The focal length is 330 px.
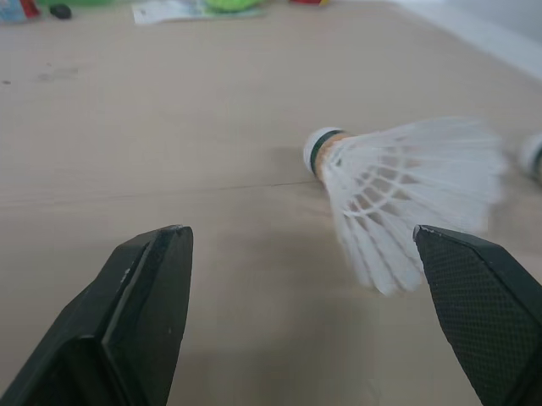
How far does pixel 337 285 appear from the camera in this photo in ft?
0.423

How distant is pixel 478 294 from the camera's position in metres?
0.071

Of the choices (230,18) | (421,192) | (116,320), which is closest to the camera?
(116,320)

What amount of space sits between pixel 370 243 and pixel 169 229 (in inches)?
3.47

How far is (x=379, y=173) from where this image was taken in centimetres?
14.8

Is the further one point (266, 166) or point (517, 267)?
point (266, 166)

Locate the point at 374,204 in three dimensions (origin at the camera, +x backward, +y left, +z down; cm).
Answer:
(-14.6, -4.5, 0.0)

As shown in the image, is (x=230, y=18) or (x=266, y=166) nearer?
(x=266, y=166)

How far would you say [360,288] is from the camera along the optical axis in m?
0.128

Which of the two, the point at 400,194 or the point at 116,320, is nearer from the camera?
the point at 116,320

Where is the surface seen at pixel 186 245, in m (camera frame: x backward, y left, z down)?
(-0.094, 0.024, 0.012)

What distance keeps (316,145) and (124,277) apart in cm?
12.3

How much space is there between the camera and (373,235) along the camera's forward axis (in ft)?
0.465

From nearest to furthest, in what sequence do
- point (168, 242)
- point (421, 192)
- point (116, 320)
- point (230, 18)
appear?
point (116, 320)
point (168, 242)
point (421, 192)
point (230, 18)

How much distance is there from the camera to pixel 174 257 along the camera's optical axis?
82 mm

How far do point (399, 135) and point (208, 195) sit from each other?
0.307ft

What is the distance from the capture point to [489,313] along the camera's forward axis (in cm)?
6.7

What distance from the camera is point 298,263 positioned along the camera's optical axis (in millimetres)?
137

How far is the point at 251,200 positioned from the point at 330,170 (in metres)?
0.042

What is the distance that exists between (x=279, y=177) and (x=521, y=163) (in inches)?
5.76

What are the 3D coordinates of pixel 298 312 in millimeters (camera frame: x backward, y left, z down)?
(-115, -9, 38)

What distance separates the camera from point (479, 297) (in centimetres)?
7.1

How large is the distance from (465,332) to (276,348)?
0.052 metres
